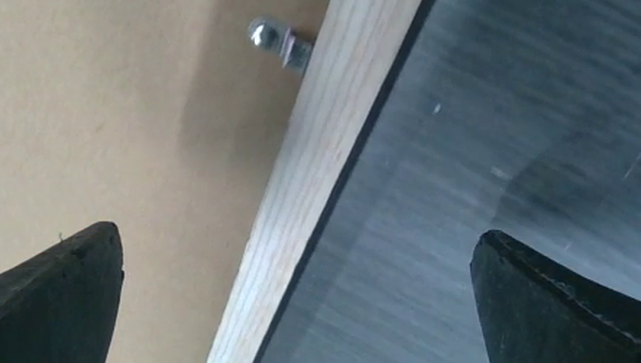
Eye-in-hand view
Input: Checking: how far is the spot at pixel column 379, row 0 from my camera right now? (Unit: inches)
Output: 4 inches, roughly.
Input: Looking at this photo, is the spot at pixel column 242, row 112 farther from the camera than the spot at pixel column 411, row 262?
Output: no
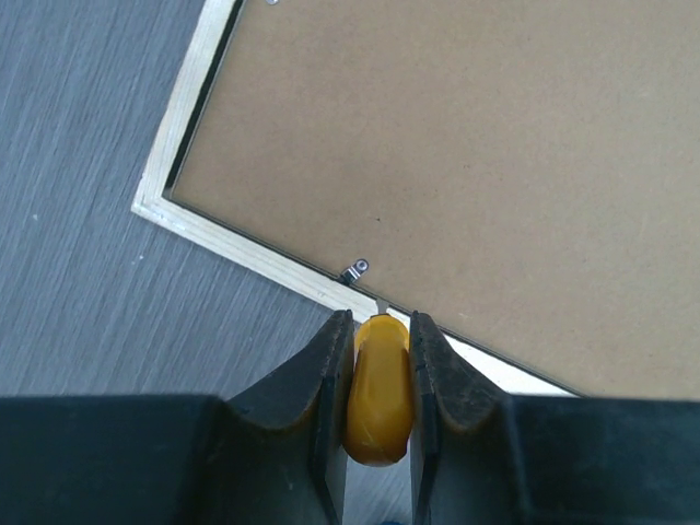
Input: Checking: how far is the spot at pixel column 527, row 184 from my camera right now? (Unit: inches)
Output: 10 inches, roughly.
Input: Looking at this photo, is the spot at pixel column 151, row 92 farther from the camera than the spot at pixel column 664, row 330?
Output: yes
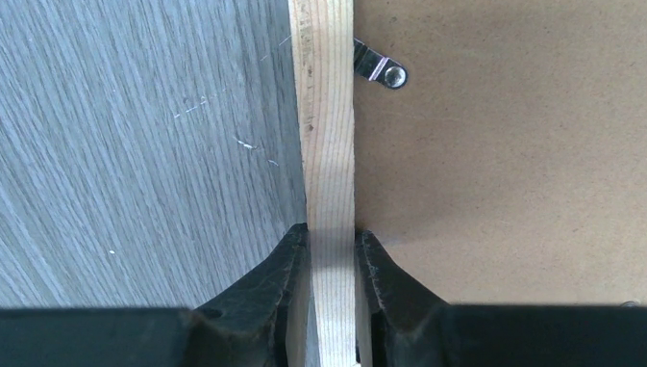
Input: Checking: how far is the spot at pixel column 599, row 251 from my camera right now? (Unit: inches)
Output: 6 inches, roughly.
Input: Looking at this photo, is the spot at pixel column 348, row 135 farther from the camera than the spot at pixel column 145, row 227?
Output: no
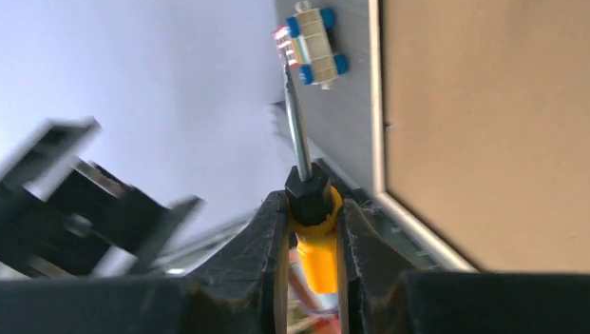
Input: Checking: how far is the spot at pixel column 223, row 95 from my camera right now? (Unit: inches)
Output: 33 inches, roughly.
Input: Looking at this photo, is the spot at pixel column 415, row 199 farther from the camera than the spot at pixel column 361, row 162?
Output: no
